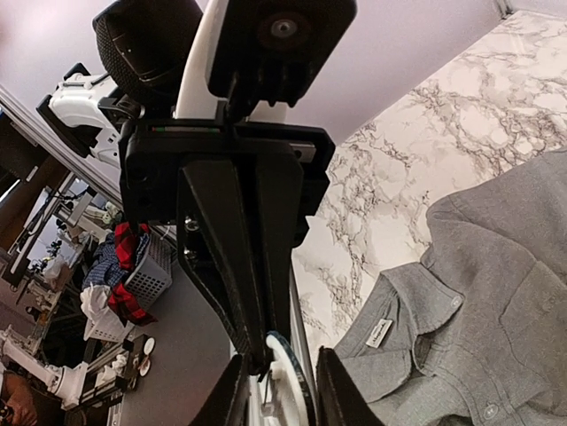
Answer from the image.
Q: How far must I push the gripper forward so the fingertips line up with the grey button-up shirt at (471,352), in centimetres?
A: Around 3.5 centimetres.
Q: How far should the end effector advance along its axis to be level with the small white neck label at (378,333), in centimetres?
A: Around 13.9 centimetres.
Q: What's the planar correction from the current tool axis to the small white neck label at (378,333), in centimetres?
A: 10.4 centimetres to the right / 14.9 centimetres down.
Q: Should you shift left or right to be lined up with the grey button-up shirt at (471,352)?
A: Right.
